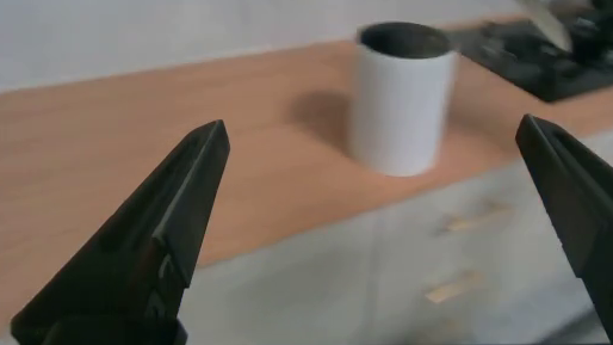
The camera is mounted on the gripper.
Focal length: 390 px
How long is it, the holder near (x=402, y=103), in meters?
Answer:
Roughly 0.235 m.
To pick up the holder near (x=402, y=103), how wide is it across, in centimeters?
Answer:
Roughly 13.5 cm.
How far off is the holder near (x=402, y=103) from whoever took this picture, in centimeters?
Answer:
Roughly 53.4 cm.
